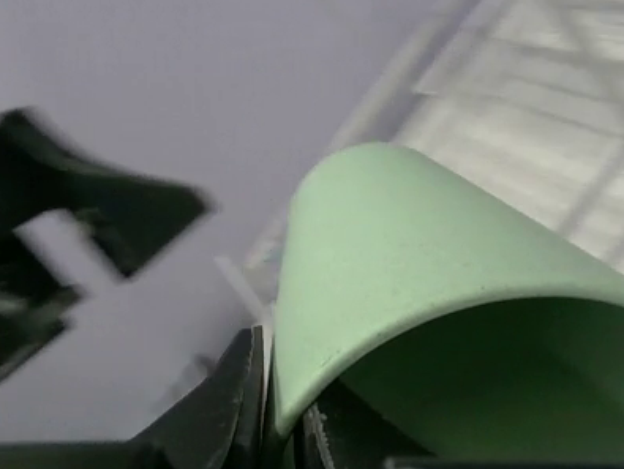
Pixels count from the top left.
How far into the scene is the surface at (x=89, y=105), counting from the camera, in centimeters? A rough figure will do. 59 cm
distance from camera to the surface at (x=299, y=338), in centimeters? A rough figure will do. 11 cm
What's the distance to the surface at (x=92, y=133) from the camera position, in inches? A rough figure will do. 24 in
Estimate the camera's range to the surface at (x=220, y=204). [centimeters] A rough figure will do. 69 cm
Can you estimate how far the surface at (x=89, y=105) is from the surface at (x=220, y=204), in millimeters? 174 mm
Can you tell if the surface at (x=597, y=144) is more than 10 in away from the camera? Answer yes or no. Yes
